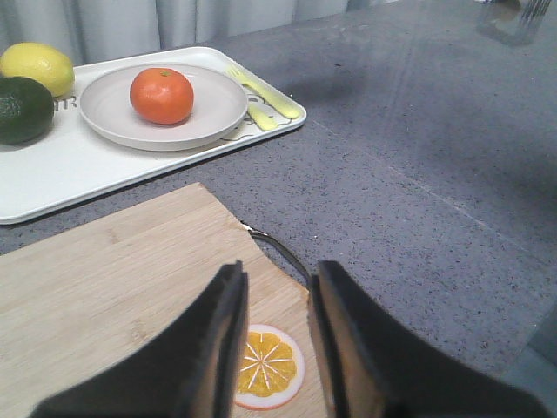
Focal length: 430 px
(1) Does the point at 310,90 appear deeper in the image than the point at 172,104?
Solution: yes
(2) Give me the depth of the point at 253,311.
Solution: 31.1cm
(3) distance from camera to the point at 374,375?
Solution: 7.0cm
